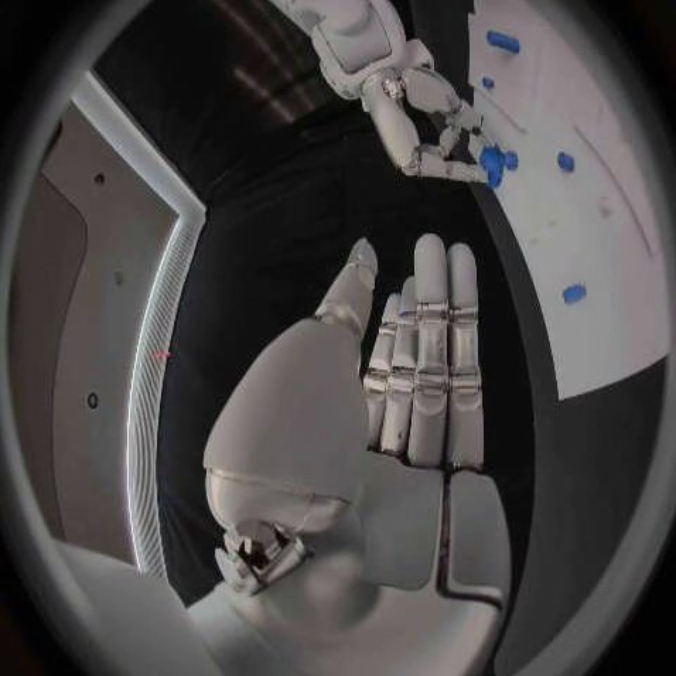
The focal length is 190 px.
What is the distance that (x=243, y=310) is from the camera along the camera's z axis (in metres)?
0.887

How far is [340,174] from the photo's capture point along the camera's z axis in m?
0.962

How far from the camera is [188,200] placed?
1.166 m

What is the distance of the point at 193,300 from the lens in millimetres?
1059

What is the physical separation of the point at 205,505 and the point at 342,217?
1282 millimetres

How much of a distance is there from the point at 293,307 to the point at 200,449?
28.53 inches

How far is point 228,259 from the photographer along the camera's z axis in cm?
104.9

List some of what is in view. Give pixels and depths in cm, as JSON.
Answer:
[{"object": "blue gear", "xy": [491, 164], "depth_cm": 19.6}]

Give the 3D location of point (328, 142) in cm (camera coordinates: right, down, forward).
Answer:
(-6.8, -110.3, 110.4)

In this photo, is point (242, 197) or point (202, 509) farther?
point (242, 197)

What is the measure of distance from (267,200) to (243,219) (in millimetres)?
194

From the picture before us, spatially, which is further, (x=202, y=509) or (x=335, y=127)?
(x=335, y=127)

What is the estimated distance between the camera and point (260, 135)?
3.296 feet

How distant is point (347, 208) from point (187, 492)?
4.665 feet

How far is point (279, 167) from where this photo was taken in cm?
118.7

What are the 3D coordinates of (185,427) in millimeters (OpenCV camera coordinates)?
(-808, 381, 804)

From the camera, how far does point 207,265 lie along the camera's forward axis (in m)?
1.116
